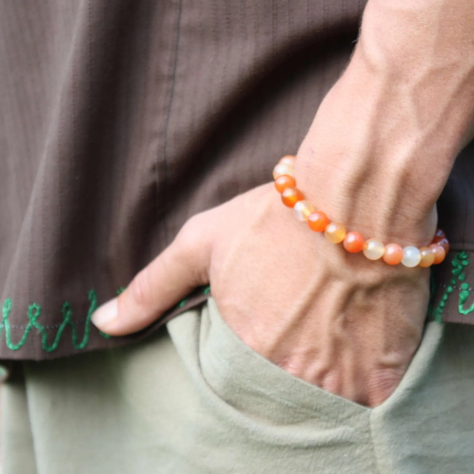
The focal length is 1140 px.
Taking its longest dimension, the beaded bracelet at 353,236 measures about 70 mm.
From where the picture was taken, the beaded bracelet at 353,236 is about 434 mm away.
